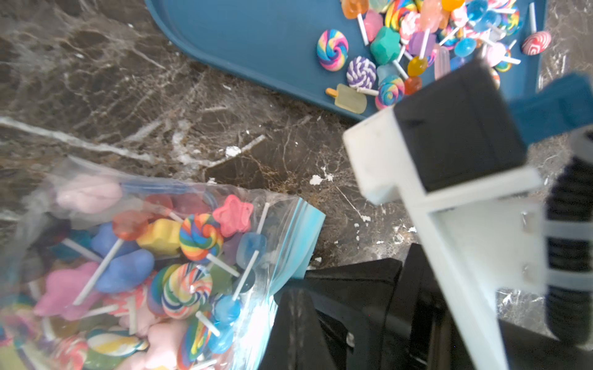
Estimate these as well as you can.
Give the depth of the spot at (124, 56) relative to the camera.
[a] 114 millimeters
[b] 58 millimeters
[a]
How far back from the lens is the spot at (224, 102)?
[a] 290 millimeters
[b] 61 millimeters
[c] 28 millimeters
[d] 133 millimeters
[d]
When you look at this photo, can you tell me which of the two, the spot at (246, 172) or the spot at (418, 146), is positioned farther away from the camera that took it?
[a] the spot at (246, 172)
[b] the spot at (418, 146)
[a]
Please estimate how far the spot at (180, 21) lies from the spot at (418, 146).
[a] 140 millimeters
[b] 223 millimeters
[a]
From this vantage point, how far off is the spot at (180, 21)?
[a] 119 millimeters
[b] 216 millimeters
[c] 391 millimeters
[a]
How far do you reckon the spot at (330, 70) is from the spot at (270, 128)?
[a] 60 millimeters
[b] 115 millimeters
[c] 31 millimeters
[a]
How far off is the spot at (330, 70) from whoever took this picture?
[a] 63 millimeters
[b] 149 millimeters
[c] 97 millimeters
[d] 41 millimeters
[b]
